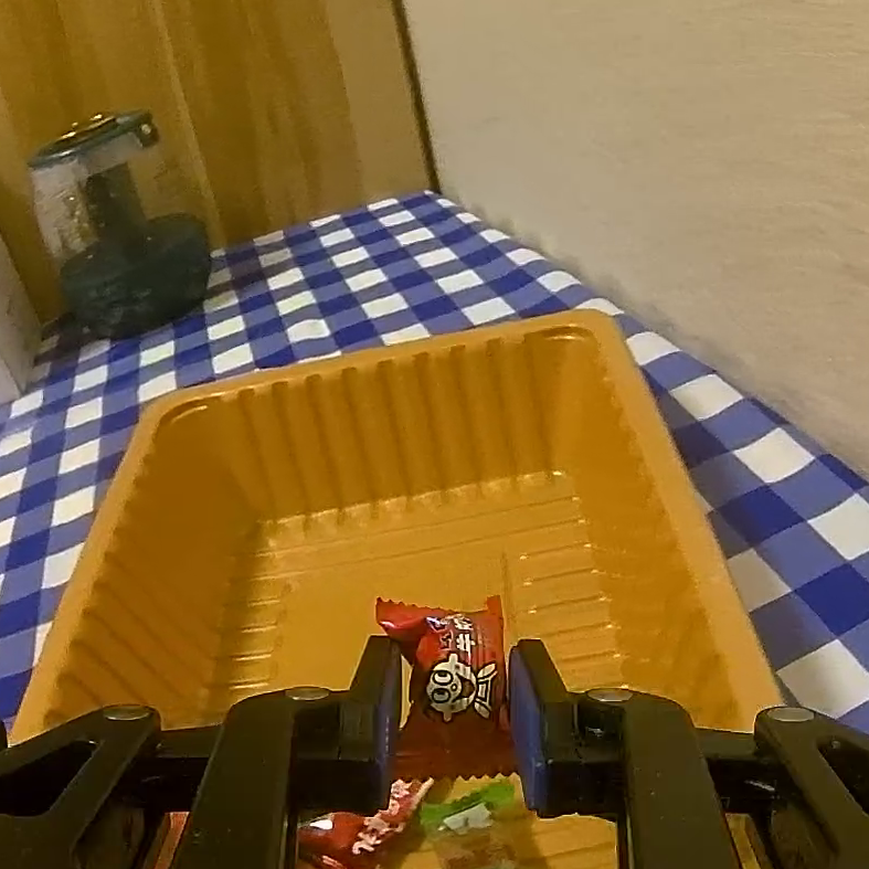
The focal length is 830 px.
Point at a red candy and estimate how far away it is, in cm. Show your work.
Location: (458, 731)
Edges: (439, 608), (452, 776)
Size in the image = √((452 - 439)² + (776 - 608)²) = 169 px
True size ≈ 3.0 cm
Distance = focal length × true size / size in the image = 830 × 3.0 / 169 = 14.7 cm
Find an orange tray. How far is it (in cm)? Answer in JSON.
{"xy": [508, 462], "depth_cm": 37.1}
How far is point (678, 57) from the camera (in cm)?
34.1
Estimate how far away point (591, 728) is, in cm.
9.9
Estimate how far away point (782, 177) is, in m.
0.308
